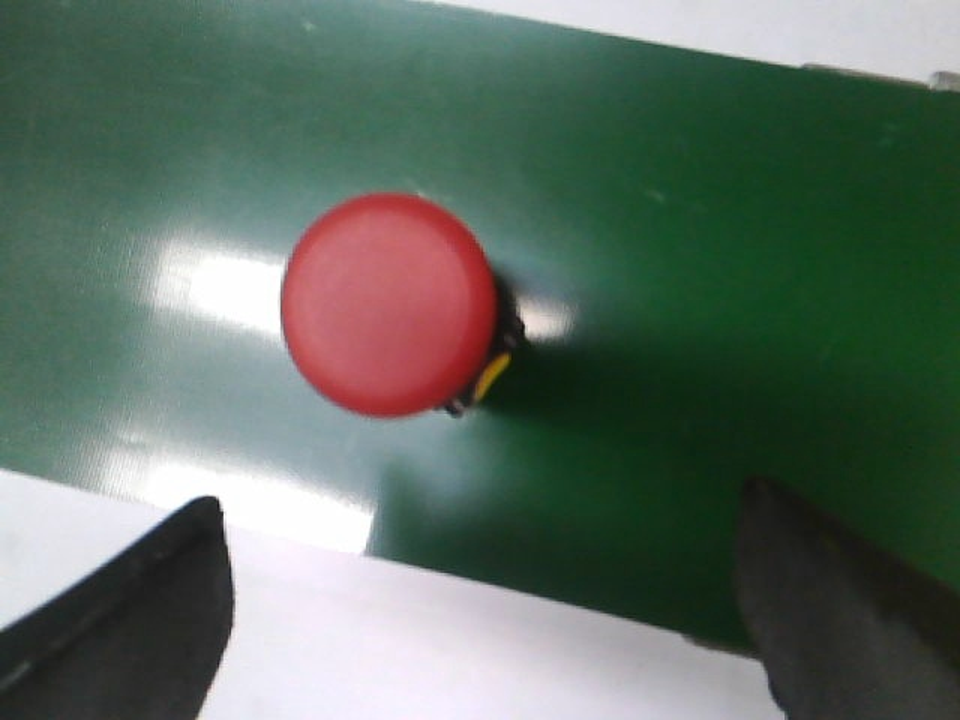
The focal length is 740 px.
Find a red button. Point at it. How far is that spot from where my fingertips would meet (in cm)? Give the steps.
Where the fingertips would meet: pixel (493, 545), depth ≈ 11.7 cm
Red button: pixel (387, 303), depth ≈ 10.7 cm
Forward = object depth − fingertip depth = 10.7 − 11.7 = -1.0 cm
Right of the fingertips ≈ -1.6 cm
Down from the fingertips ≈ -3.8 cm
Distance = √(forward² + right² + down²) = √((-1.0)² + (-1.6)² + (-3.8)²) = 4.2 cm
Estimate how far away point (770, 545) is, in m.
0.102
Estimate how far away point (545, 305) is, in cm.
19.8
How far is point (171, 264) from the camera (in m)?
0.207
